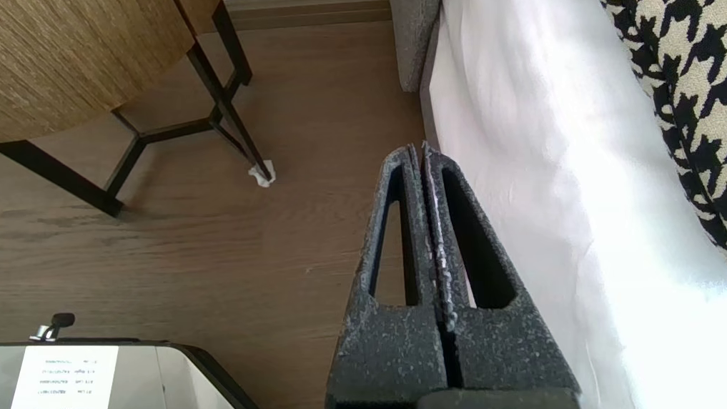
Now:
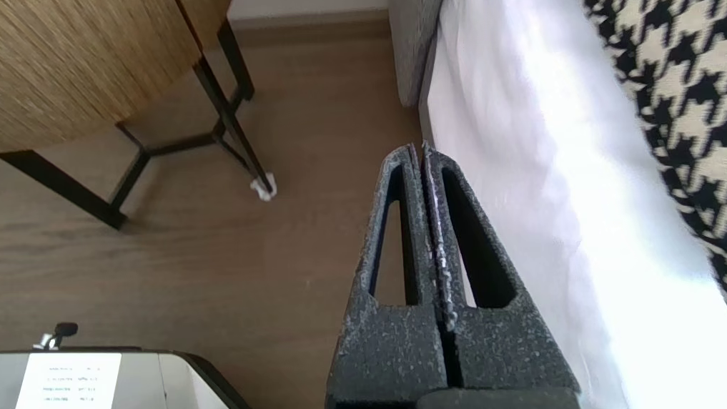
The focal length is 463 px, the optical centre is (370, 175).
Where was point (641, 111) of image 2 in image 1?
[660, 109]
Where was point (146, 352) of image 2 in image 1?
[143, 344]
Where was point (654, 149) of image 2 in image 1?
[674, 151]
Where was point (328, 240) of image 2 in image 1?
[327, 228]
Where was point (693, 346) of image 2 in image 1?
[708, 356]
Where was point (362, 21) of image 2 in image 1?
[361, 2]
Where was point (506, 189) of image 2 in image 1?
[511, 184]
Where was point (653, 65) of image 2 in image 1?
[675, 60]
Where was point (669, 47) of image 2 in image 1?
[693, 41]
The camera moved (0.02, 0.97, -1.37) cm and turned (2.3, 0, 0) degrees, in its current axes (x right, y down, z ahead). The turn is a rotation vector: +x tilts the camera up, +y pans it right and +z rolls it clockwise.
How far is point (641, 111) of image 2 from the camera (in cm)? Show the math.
Match in image 1: (660, 109)
Lens distortion: small
With the camera's turn undone = (660, 109) rotated by (-2.3, 0, 0) degrees = (659, 128)
Shift in x = 659 - 641 = 18 px
Pixels from centre = 659 - 370 = 289 px
Depth = (focal length * move right - pixels from centre * move ahead) / shift = (463 * 0.02 - 289 * (-1.37)) / 18 = (9.26 - (-395.93)) / 18 = 405.19 / 18 = 22.5 cm
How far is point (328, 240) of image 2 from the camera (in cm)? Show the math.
Match in image 1: (327, 228)
Lens distortion: small
With the camera's turn undone = (327, 228) rotated by (-2.3, 0, 0) degrees = (327, 247)
Shift in y = 247 - 240 = 7 px, too small to triangulate
Depth ~ 82.2 cm
